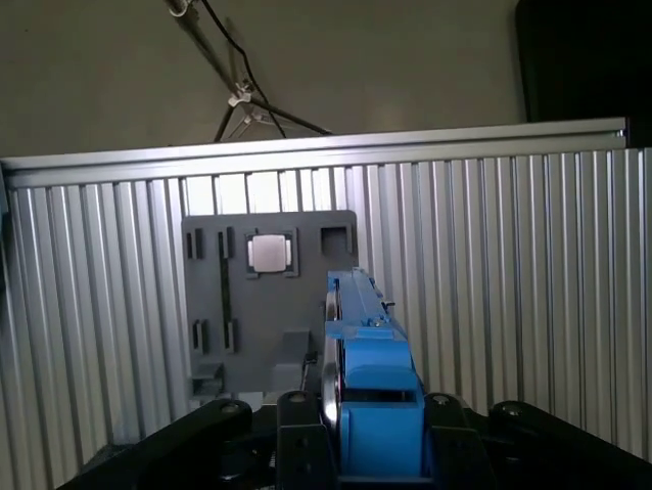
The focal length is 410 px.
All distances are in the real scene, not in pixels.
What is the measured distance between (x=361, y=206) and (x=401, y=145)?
0.087 meters

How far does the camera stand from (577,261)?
1.626 feet

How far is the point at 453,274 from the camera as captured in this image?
0.495 metres

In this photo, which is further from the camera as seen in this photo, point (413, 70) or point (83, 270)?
point (413, 70)

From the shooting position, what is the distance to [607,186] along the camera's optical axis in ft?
1.628

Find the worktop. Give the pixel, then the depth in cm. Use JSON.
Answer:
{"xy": [531, 284], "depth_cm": 49.5}

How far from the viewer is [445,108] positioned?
1.290 m

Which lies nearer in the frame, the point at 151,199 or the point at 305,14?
the point at 151,199

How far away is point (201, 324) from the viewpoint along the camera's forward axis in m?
0.464

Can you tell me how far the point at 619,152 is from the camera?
1.620 feet

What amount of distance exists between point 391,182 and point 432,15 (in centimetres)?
108.4

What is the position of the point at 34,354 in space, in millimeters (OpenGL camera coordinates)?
(-352, -132, -480)

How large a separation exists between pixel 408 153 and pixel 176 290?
0.323 m

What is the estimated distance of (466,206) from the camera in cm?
49.3

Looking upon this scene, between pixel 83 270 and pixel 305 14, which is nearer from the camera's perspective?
pixel 83 270

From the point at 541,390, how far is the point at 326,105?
3.386 ft

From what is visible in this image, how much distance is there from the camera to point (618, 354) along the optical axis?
0.498m

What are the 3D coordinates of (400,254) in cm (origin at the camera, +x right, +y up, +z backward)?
(8.9, -1.1, -49.0)

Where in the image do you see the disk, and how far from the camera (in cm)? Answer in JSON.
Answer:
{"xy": [365, 357], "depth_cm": 11.6}
